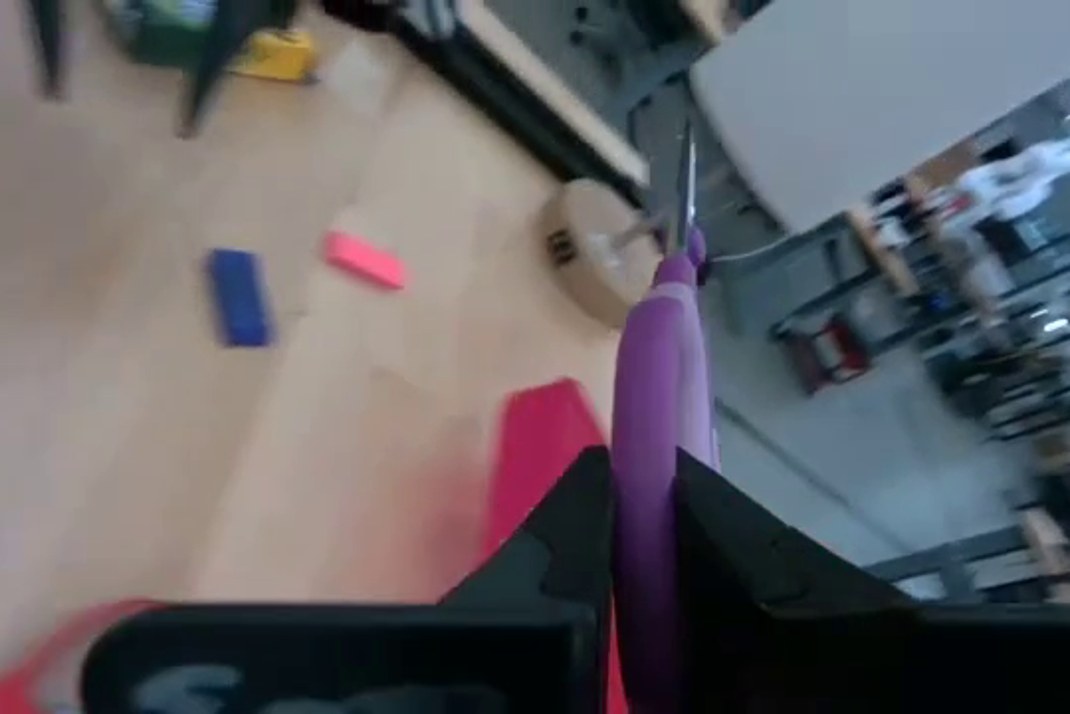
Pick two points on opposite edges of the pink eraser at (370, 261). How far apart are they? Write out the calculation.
Physical size ≈ 4.8 cm
Edges: (328, 244), (405, 276)
Size in the image = √((405 - 328)² + (276 - 244)²) = 83 px
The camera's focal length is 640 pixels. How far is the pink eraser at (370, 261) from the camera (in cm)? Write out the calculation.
Distance = focal length · physical size / size in the image = 640 · 4.8 / 83 = 37.0 cm
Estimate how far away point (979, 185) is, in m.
2.989
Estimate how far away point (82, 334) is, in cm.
25.3
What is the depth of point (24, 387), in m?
0.231
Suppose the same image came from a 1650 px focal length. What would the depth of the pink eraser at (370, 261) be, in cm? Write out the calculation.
Distance = focal length · physical size / size in the image = 1650 · 4.8 / 83 = 95.4 cm
